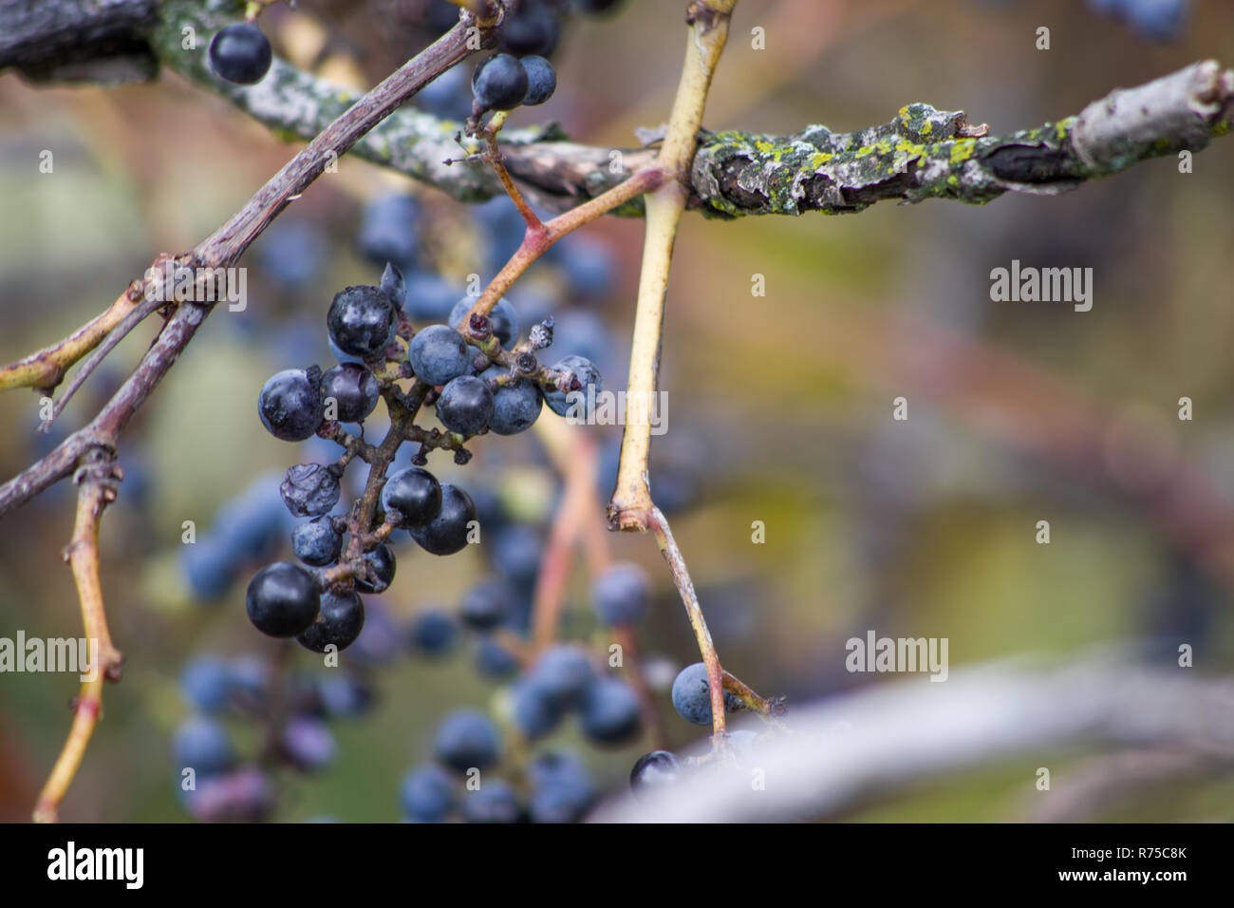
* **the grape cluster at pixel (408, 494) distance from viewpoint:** 0.187m.
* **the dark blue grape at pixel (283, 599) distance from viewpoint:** 0.181m.
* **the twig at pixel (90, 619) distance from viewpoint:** 0.167m.
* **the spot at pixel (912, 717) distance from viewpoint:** 0.241m.
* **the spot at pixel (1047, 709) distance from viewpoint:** 0.247m.
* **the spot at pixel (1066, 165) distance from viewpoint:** 0.168m.
